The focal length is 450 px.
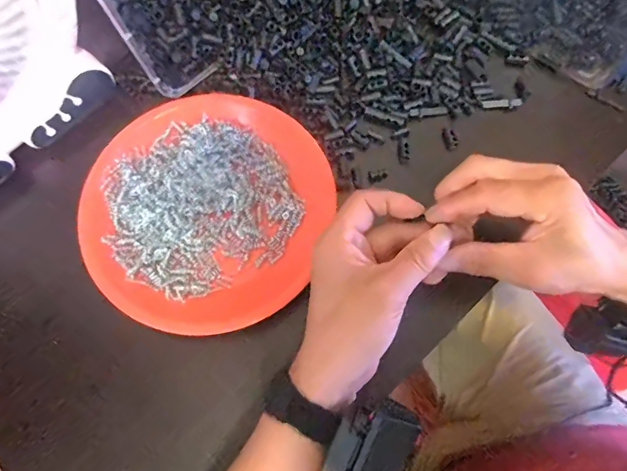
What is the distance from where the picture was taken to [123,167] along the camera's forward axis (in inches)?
14.45

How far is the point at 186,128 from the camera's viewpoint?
0.382 m

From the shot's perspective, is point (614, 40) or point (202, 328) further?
point (614, 40)

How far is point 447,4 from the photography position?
0.427 meters

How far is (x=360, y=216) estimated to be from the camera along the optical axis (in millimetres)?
300

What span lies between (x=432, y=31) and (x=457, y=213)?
8.71 inches

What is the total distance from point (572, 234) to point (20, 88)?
0.413m

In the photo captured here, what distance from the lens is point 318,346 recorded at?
10.88 inches

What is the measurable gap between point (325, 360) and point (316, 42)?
0.284 metres

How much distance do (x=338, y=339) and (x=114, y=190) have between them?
0.218 metres

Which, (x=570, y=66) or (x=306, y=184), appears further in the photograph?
(x=570, y=66)

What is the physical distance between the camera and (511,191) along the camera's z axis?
278 mm

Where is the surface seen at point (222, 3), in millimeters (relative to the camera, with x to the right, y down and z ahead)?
(-80, -202, 390)

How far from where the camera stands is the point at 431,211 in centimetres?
29.9

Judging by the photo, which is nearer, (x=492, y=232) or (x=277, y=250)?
(x=492, y=232)

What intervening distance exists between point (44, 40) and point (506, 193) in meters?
0.356

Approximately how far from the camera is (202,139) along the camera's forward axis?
380mm

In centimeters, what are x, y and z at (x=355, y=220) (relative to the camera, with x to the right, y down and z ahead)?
(2.8, -1.0, 29.8)

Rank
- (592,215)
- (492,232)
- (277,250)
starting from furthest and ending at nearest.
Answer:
(277,250) → (492,232) → (592,215)

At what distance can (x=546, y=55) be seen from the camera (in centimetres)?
41.6

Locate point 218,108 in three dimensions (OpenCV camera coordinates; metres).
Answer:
(-0.081, -0.109, 0.383)

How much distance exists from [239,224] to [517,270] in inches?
8.26

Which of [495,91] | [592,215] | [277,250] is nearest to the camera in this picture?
[592,215]
